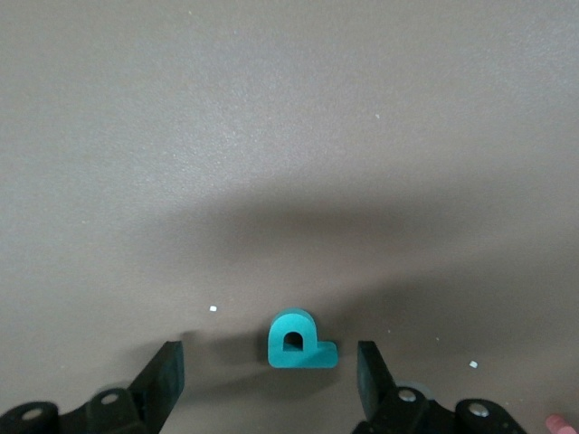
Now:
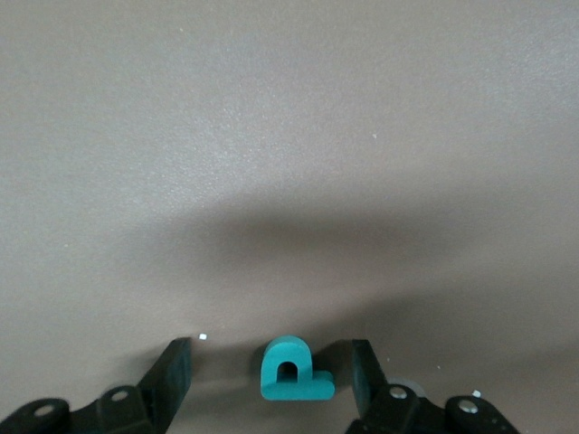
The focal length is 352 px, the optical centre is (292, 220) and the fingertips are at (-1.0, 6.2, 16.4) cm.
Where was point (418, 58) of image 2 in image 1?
[421, 39]
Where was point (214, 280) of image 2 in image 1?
[221, 269]
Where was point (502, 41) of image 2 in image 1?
[504, 21]
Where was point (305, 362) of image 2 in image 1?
[310, 333]
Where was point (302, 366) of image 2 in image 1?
[307, 336]
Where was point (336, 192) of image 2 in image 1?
[340, 170]
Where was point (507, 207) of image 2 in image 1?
[506, 185]
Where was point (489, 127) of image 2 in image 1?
[490, 107]
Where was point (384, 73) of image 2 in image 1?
[387, 55]
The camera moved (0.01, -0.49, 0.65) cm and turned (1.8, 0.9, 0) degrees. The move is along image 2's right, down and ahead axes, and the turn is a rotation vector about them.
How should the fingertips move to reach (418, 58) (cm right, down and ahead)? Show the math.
Same point in image 1: (421, 39)
Lens distortion: small
With the camera's turn undone = (421, 39) rotated by (-1.8, -0.9, 0) degrees = (413, 54)
Parallax in x = 413 - 418 = -5 px, too small to triangulate
Depth ≈ 14.6 cm
Right of the camera = (x - centre x) × depth / focal length = (418 - 292) × 14.6 / 352 = 5.2 cm
Down from the camera = (y - centre y) × depth / focal length = (58 - 220) × 14.6 / 352 = -6.7 cm
Offset = (right, down, depth) - fingertips = (5.2, -6.7, 14.6) - (-1.0, 6.2, 16.4) = (6.2, -12.9, -1.8) cm
Between the fingers? no
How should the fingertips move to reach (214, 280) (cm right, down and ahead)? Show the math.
Same point in image 1: (221, 269)
Lens distortion: small
With the camera's turn undone = (221, 269) rotated by (-1.8, -0.9, 0) degrees = (215, 281)
Parallax in x = 215 - 214 = 1 px, too small to triangulate
Depth ≈ 15.0 cm
Right of the camera = (x - centre x) × depth / focal length = (214 - 292) × 15.0 / 352 = -3.3 cm
Down from the camera = (y - centre y) × depth / focal length = (280 - 220) × 15.0 / 352 = 2.6 cm
Offset = (right, down, depth) - fingertips = (-3.3, 2.6, 15.0) - (-1.0, 6.2, 16.4) = (-2.3, -3.6, -1.4) cm
Between the fingers? no
